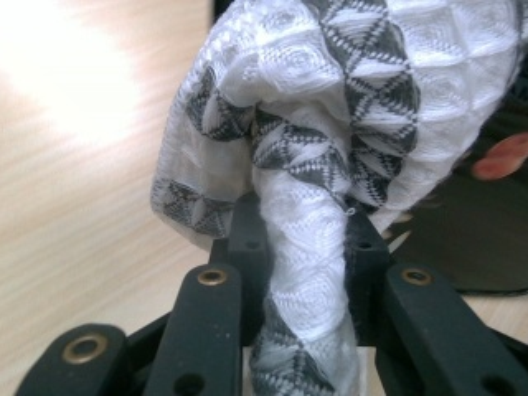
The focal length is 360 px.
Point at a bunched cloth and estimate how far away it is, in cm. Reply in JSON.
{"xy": [320, 124], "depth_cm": 7.8}
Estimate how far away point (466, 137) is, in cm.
7.4
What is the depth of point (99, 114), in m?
0.223
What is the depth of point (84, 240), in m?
0.165
